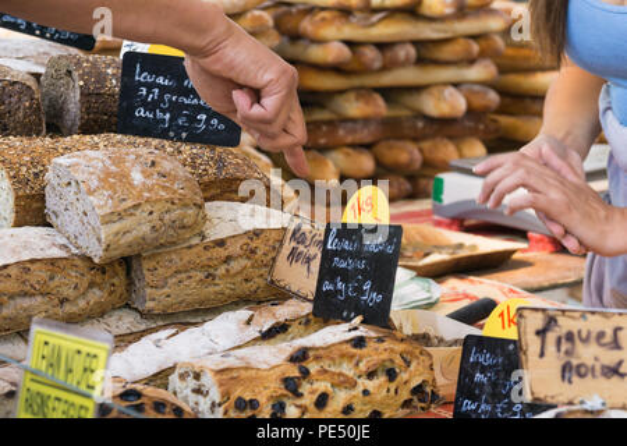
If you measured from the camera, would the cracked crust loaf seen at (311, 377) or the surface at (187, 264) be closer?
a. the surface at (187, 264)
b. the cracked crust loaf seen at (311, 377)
b
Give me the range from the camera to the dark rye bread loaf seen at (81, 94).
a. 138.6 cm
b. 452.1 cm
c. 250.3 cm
a
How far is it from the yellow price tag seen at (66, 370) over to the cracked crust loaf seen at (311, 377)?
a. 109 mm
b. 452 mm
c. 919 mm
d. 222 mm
d
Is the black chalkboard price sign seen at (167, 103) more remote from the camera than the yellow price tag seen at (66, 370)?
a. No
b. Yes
b
